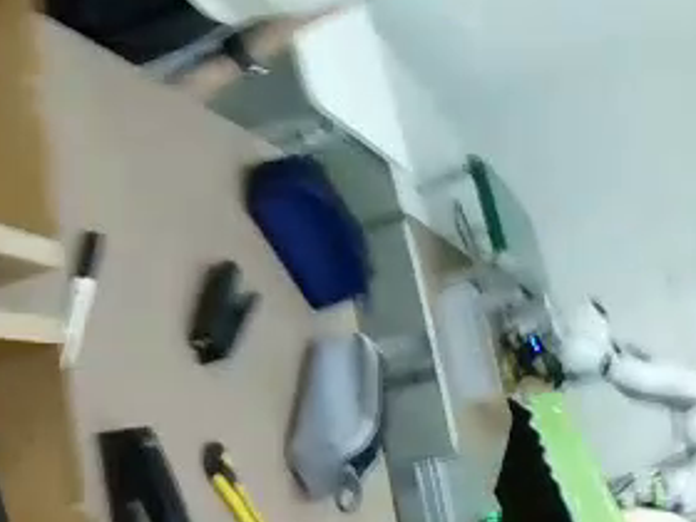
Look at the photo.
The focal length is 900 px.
Checking: how far is the yellow knife at pixel [242, 505] from my camera right now? In centimetres, please.

82.7 centimetres

Would you say the grey pouch at pixel [334, 413] lies more than 140 centimetres from where the camera is?

nope

For the dark blue pouch at pixel [304, 232] and the opened stapler at pixel [222, 309], which is farther from the camera?

the dark blue pouch

I'd like the distance from the camera to the closed stapler at pixel [147, 505]. In centimetres, please.

66.2 centimetres

